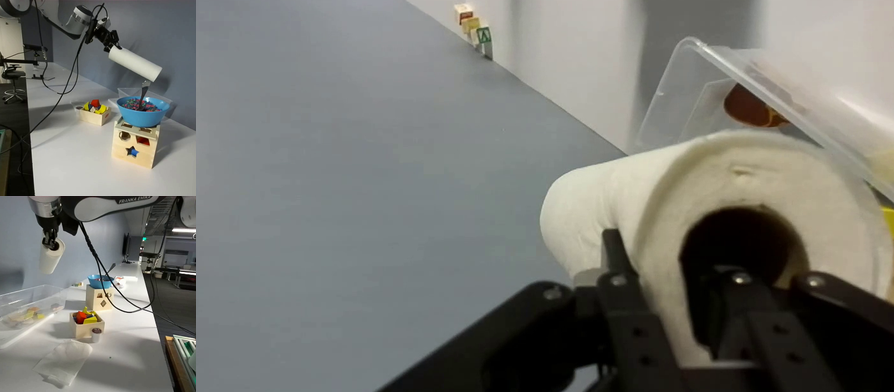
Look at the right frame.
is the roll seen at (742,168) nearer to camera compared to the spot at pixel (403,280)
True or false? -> True.
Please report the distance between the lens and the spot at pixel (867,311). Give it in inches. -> 4.2 inches.
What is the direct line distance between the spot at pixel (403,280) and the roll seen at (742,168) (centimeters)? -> Straight line: 46.6 centimeters.
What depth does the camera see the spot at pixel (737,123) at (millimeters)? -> 545 millimeters, roughly.
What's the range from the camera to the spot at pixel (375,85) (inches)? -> That's 35.2 inches.
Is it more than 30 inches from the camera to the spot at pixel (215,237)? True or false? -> False.
